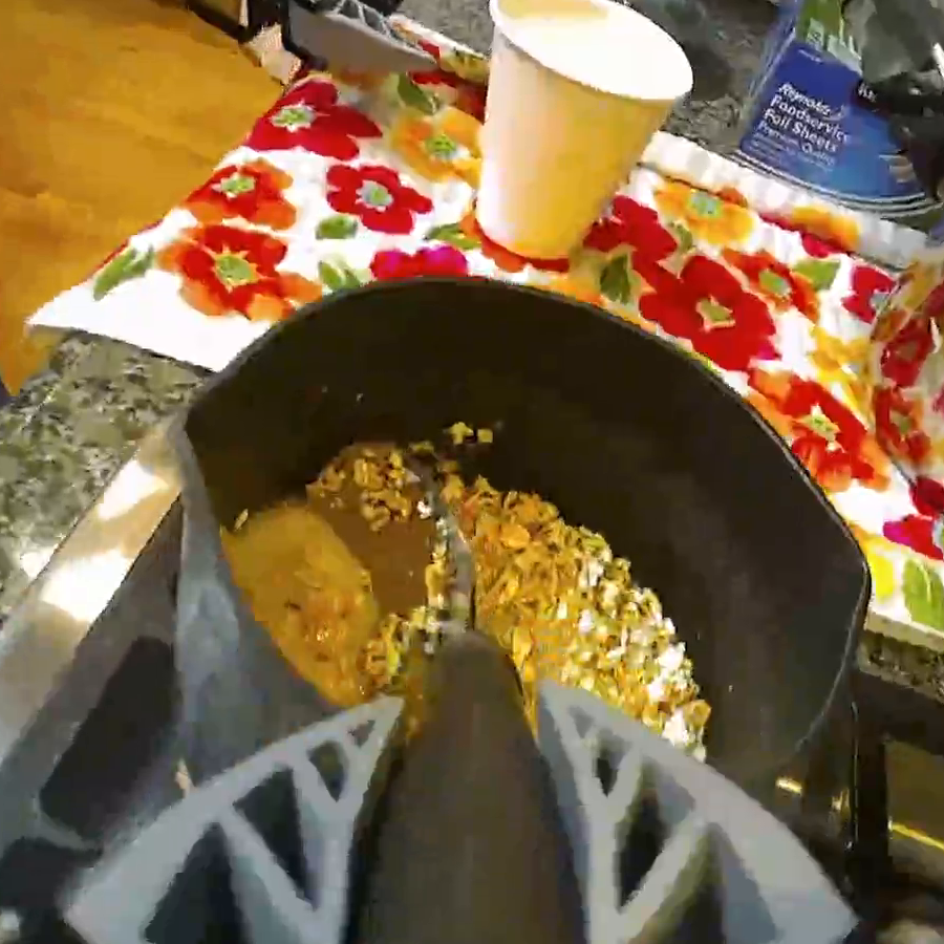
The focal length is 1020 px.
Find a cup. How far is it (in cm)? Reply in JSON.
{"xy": [599, 90], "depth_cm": 42.3}
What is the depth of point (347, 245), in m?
0.47
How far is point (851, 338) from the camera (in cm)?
54.5
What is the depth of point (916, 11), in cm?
47.3
